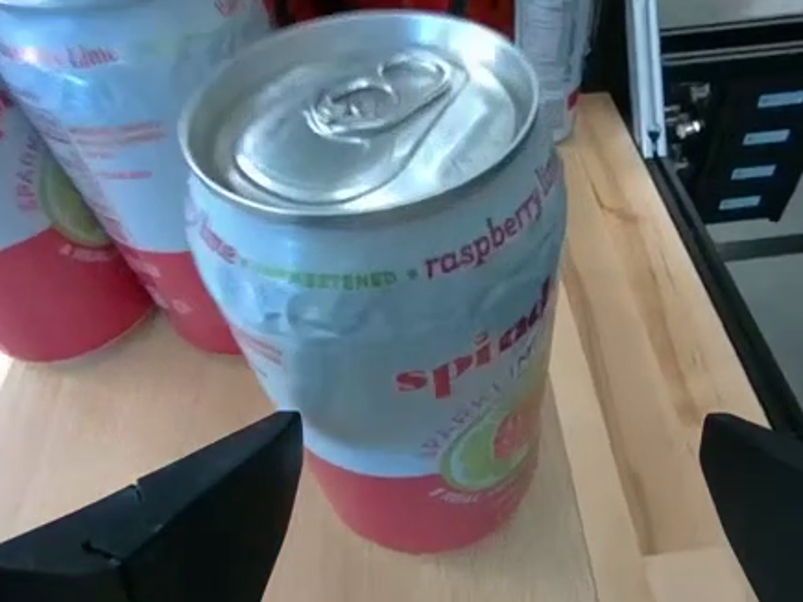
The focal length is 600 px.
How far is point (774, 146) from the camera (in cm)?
62.4
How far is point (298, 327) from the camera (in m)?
0.09
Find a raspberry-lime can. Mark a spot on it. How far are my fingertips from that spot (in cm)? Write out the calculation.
Where the fingertips would meet: at (509, 441), depth ≈ 11.0 cm
Raspberry-lime can: at (395, 277), depth ≈ 8.6 cm
Ahead = object depth - fingertip depth = 8.6 - 11.0 = -2.4 cm
Right of the fingertips ≈ -1.8 cm
Down from the fingertips ≈ -2.7 cm
Distance = √(ahead² + right² + down²) = √((-2.4)² + (-1.8)² + (-2.7)²) = 4.0 cm
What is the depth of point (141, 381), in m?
0.21
